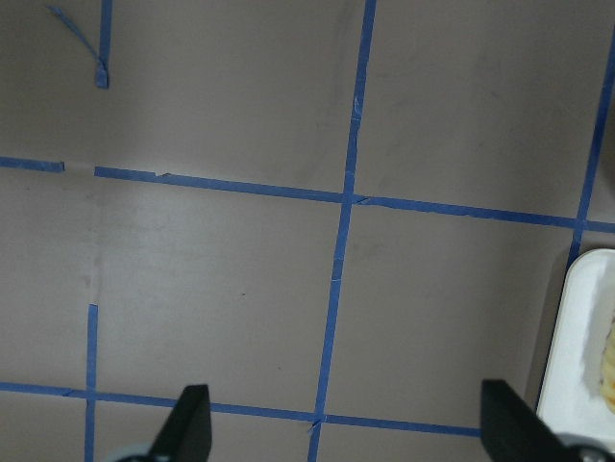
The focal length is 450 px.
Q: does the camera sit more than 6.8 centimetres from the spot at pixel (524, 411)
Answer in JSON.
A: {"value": true}
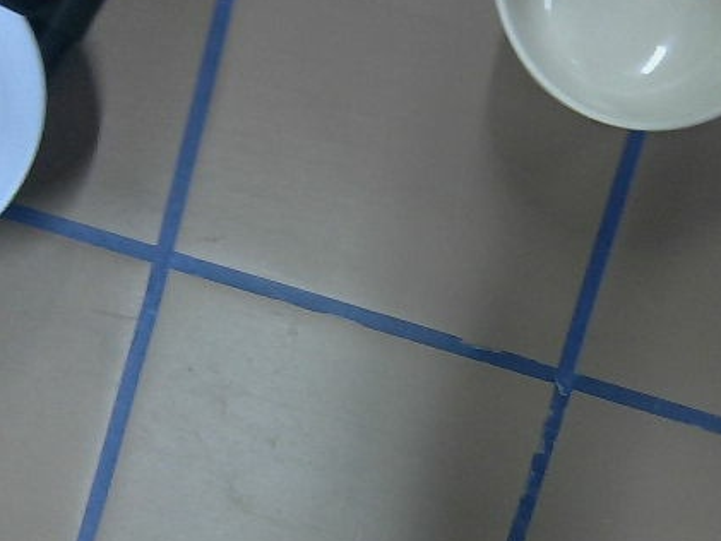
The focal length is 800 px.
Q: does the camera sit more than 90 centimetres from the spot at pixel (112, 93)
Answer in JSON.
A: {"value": false}
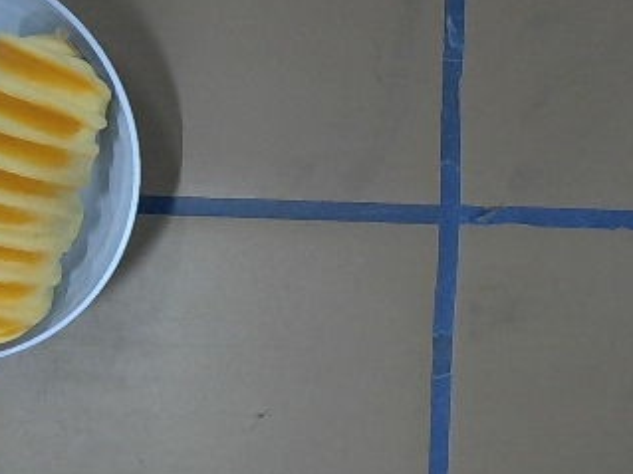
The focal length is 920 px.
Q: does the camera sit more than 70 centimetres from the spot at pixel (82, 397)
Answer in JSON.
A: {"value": false}
